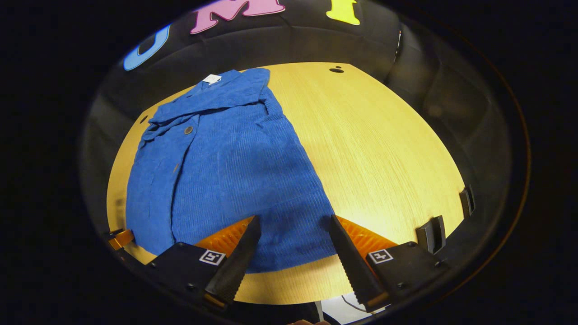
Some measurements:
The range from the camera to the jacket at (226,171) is 18.2cm.
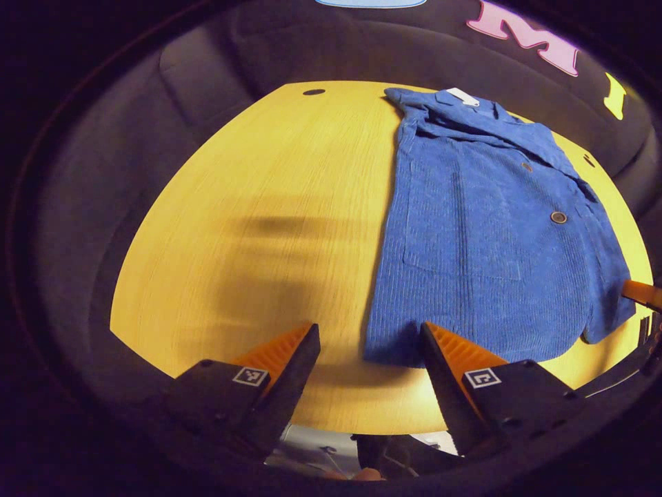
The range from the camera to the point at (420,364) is 13.0cm.
